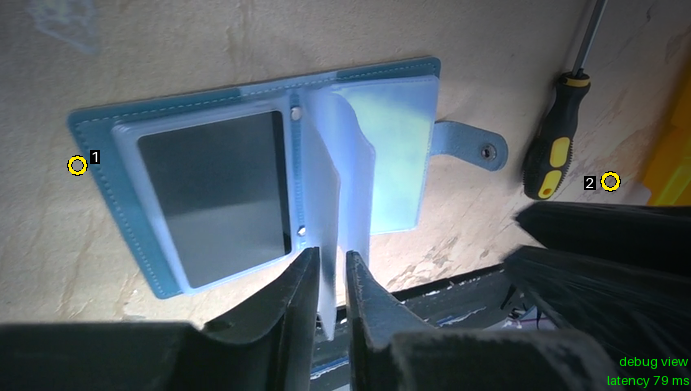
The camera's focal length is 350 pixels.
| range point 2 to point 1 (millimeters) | 508 |
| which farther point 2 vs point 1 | point 2 |
